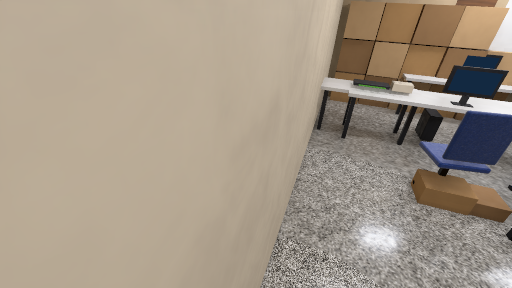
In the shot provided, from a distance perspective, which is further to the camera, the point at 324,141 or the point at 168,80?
the point at 324,141

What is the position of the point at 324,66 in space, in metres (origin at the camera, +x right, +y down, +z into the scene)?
(0.962, -1.089, 3.243)

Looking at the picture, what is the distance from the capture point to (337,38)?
479.4 cm

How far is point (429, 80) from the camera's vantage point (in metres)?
4.134

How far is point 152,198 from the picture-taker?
0.996 feet

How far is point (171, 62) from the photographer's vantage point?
28.3 centimetres

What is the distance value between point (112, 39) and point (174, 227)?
0.923ft

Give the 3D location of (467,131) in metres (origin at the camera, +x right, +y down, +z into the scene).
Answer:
(1.869, -0.110, 2.040)

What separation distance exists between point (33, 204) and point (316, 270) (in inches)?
75.92

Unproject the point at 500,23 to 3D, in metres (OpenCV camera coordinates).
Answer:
(3.975, -1.959, 3.754)

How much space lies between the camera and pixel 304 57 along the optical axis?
1.299 metres

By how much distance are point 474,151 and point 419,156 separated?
47.26 inches

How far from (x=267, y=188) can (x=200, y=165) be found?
705 mm

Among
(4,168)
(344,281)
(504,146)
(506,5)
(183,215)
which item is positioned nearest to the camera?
(4,168)

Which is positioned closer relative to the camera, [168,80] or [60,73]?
[60,73]

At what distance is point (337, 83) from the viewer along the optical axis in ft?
11.904

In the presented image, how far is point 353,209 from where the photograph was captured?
231.8 cm

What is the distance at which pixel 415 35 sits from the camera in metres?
4.160

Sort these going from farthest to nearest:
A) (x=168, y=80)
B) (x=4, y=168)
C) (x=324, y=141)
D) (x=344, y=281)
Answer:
(x=324, y=141) → (x=344, y=281) → (x=168, y=80) → (x=4, y=168)

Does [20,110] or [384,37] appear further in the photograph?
[384,37]

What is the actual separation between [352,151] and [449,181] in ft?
3.692

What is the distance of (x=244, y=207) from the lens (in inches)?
29.79

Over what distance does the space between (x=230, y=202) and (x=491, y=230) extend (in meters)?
2.845
